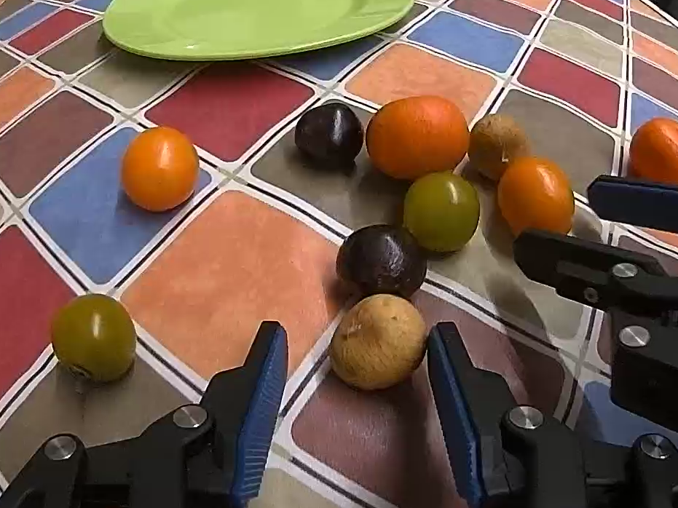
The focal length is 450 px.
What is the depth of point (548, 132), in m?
0.213
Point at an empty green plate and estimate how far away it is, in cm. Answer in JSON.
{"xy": [257, 3], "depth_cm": 28.6}
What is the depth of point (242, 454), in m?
0.070
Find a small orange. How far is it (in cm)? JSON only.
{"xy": [535, 197], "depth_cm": 15.1}
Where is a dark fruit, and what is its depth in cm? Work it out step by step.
Location: (381, 261)
Edge pixels: (336, 261), (427, 261)
Span in the image = 427 − 336 = 91 px
Actual span ≈ 2.9 cm
Depth = focal length × actual span / span in the image = 450 × 2.9 / 91 = 14.3 cm
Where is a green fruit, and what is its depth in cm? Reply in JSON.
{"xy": [95, 338], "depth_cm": 10.6}
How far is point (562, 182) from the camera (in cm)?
15.4
